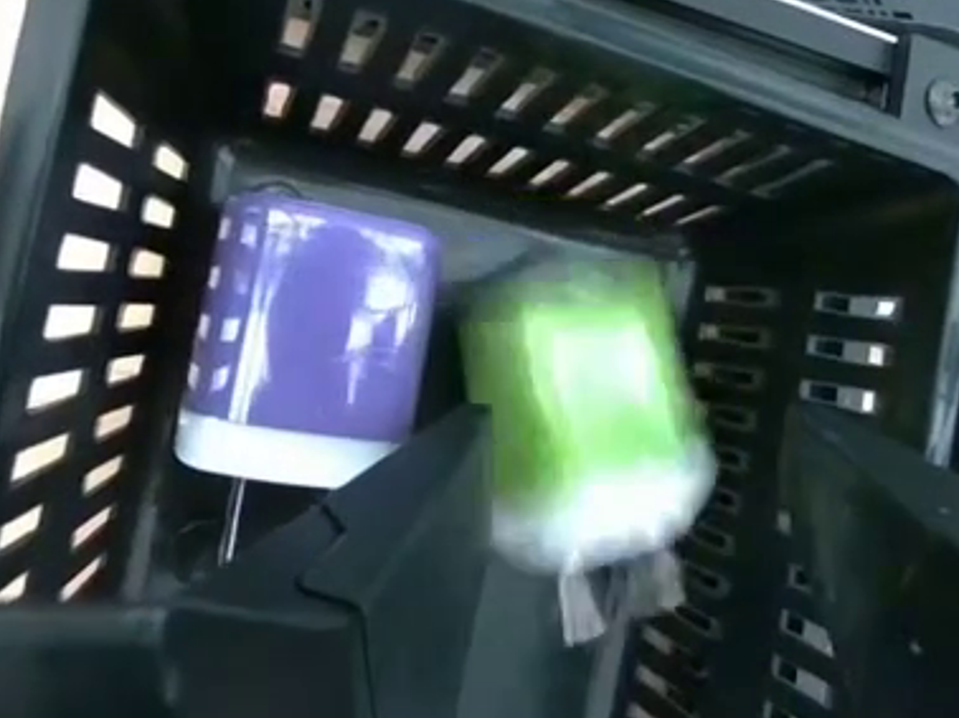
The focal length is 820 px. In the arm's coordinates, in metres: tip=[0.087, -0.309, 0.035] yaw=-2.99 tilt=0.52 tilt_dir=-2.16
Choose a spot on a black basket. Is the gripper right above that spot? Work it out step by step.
Black basket: pixel (262, 41)
Spot straight below the gripper: (603, 423)
Gap right in the picture ≈ -0.047 m
Gap up in the picture ≈ 0.048 m
Picture right, in the arm's axes = (cos(yaw), sin(yaw)) = (cos(-2.99), sin(-2.99)) = (-0.989, -0.151)
Picture up, in the arm's axes = (-sin(yaw), cos(yaw)) = (0.151, -0.989)
Move = gap right × picture right + gap up × picture up = -0.047 × (-0.989, -0.151) + 0.048 × (0.151, -0.989) = (0.054, -0.040) m
Goal = tip + move = (0.087, -0.309) + (0.054, -0.040) = (0.141, -0.349) m
Distance to move = √(0.054² + (-0.040)²) = 0.067 m
Lined up (within 0.02 m)? 0.067 ≥ 0.02, so no
